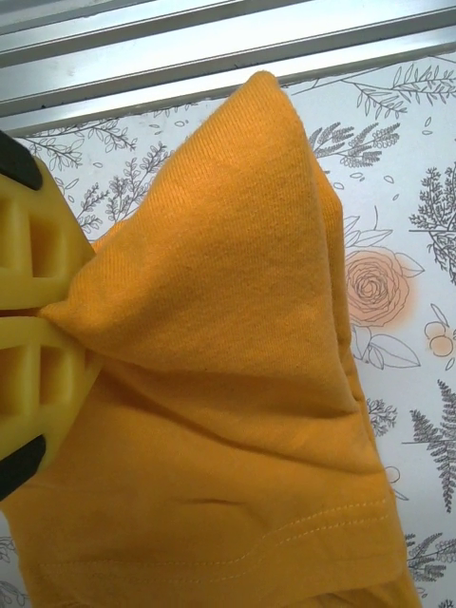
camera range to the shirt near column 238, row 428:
14.6 centimeters
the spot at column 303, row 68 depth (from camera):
19.1 centimeters
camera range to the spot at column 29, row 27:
20.9 centimeters
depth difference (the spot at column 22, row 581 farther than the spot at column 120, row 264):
12.6 centimeters
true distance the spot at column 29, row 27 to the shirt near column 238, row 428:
24.5 centimeters
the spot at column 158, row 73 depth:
20.1 centimeters
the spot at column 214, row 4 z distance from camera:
19.7 centimeters
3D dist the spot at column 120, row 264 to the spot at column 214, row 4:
20.2 centimeters
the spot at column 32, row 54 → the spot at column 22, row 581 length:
28.9 centimeters
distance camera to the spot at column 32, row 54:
20.9 centimeters
